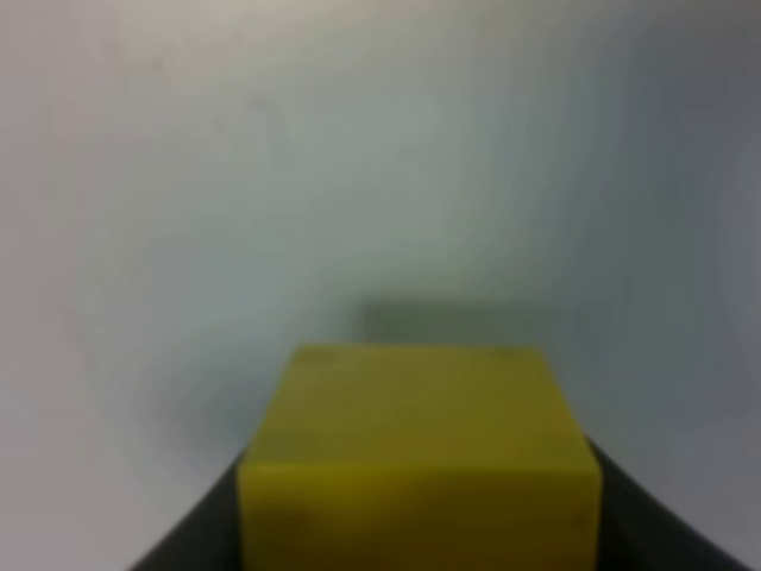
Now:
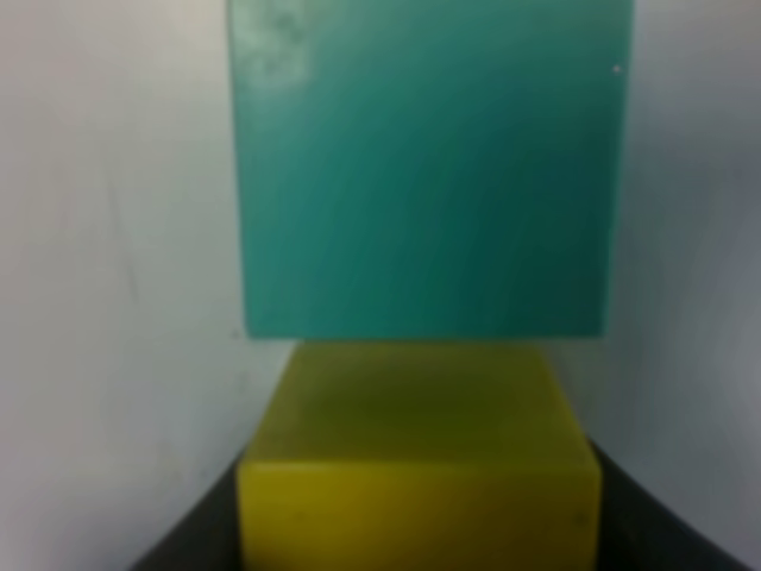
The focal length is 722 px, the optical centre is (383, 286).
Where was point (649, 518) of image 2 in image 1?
on the gripper
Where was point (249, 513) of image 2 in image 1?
moved
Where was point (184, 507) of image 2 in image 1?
on the gripper
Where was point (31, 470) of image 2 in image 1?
[3, 110]
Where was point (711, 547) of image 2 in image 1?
on the gripper
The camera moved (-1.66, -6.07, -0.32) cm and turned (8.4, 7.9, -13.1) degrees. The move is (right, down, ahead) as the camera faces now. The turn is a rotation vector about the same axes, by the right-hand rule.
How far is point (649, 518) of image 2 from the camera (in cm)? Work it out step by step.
In image 1: it moves with the camera, so can't triangulate
Depth by eye ≈ 10.4 cm
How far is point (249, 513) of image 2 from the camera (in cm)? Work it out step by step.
In image 1: it moved, so can't triangulate
Depth by eye ≈ 9.3 cm
